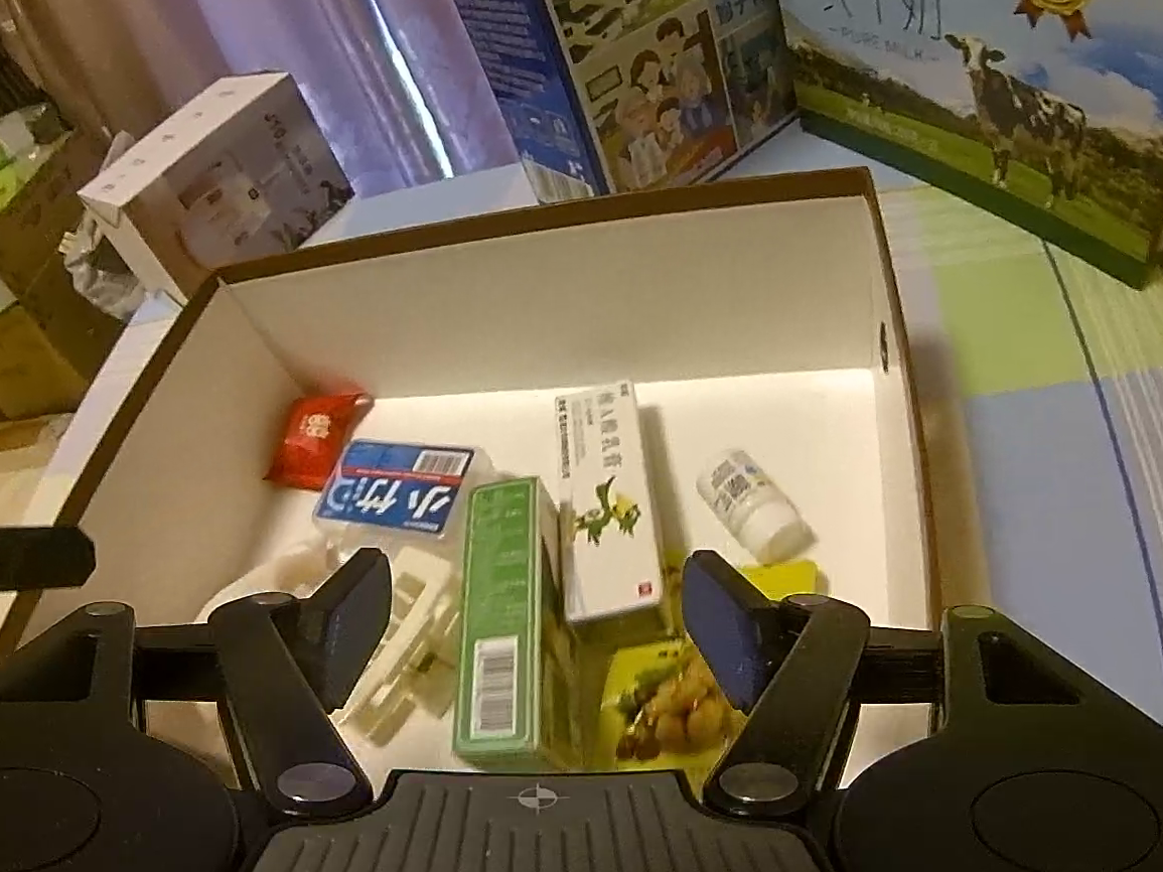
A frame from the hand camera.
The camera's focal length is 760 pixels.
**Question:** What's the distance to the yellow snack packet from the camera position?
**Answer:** 0.264 meters.

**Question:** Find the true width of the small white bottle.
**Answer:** 0.028 meters.

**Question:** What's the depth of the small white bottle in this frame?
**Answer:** 0.298 meters.

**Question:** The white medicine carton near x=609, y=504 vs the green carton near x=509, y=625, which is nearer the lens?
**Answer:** The green carton.

